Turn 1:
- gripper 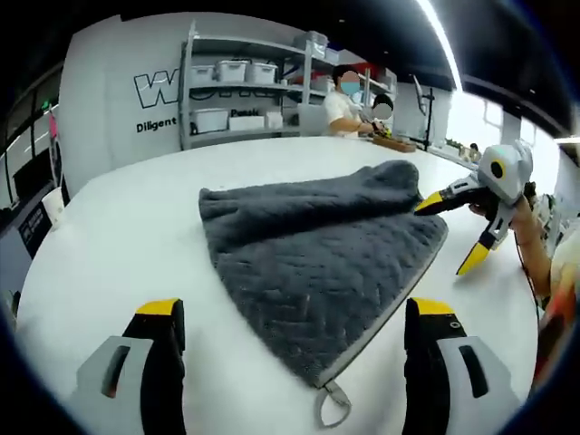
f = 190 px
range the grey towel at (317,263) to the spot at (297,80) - 317.7 cm
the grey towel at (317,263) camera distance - 17.5 cm
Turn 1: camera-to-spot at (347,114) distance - 129.9 cm
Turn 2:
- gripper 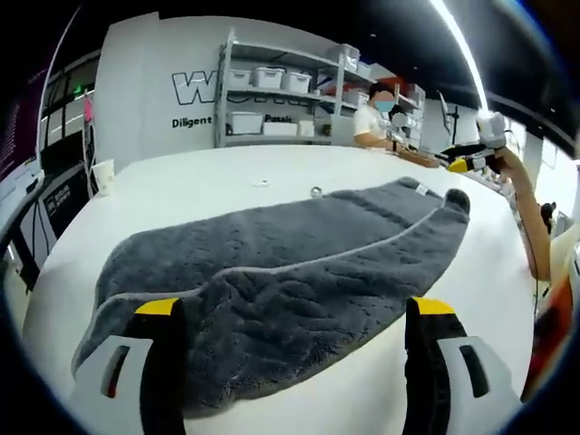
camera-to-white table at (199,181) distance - 40.2 cm
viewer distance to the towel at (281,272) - 17.2 cm
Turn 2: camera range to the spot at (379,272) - 17.8 cm
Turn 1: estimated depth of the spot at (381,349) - 10.9 cm
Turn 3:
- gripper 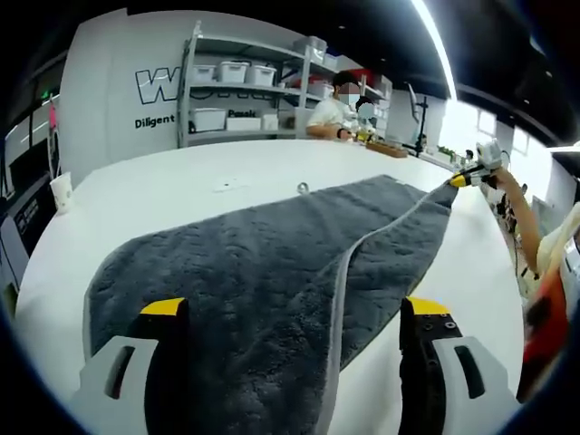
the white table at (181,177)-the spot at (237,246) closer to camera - the spot at (237,246)
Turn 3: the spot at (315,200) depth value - 32.4 cm
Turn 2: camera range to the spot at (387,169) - 69.9 cm
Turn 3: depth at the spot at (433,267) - 19.9 cm
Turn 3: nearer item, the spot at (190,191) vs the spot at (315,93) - the spot at (190,191)
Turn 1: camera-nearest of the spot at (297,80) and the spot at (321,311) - the spot at (321,311)
